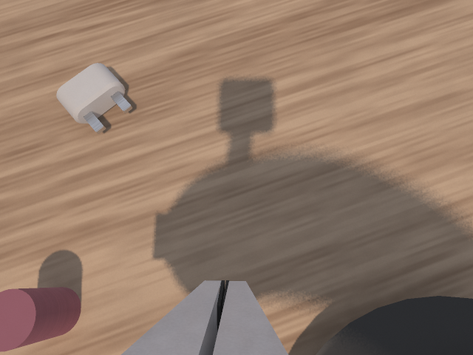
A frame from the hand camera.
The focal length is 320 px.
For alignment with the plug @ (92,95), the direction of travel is left.
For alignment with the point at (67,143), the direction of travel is left.
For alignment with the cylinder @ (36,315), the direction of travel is left.
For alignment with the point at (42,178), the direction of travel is left.
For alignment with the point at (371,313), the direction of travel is right.
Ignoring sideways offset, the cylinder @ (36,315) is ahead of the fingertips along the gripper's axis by 0.7 cm.
